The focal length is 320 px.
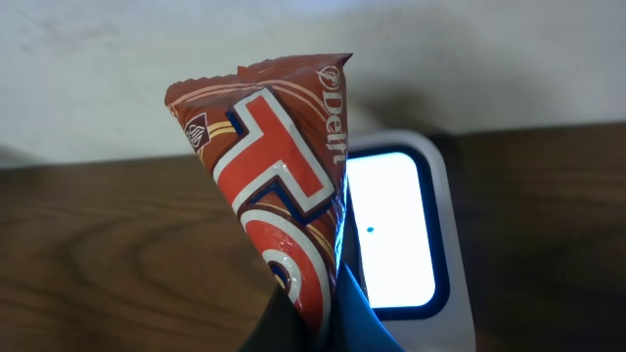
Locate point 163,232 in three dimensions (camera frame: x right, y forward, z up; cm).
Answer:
(-13.3, 28.7, -5.2)

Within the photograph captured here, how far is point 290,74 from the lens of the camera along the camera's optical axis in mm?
86

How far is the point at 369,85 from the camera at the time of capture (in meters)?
0.216

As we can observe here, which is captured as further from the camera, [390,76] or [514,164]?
[514,164]

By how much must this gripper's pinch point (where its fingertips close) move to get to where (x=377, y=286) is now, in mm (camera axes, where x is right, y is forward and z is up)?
(32, 57, -19)

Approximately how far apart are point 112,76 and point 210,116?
0.665 ft

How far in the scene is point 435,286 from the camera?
14.4 cm

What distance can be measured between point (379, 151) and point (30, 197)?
41.0cm

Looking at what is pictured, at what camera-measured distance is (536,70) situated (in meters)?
0.191

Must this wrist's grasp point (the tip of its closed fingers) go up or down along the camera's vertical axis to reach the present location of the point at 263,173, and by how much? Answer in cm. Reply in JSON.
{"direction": "up", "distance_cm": 3.5}

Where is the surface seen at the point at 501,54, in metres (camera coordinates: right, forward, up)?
(0.111, 0.183, 0.070)

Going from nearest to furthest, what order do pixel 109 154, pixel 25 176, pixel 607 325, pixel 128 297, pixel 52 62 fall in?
pixel 607 325, pixel 52 62, pixel 128 297, pixel 109 154, pixel 25 176

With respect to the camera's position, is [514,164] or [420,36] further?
[514,164]

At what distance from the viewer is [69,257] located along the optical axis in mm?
303

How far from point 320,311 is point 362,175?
0.100 metres

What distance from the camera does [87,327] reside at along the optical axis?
0.262 metres

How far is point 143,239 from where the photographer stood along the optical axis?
289 mm

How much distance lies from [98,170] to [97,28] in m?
0.206

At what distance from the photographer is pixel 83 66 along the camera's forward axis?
8.99 inches

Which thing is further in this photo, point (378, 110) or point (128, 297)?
point (128, 297)

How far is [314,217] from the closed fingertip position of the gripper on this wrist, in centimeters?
3.2

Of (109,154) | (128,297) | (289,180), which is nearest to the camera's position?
(289,180)

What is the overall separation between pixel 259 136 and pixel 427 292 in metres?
0.114

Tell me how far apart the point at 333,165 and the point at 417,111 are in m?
0.177

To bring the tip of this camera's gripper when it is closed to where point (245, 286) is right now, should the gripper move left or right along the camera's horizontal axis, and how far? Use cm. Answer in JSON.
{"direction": "left", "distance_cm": 5.0}

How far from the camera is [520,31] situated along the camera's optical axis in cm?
16.9

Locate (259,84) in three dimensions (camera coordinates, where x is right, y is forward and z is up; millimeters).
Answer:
(-13, 85, 24)
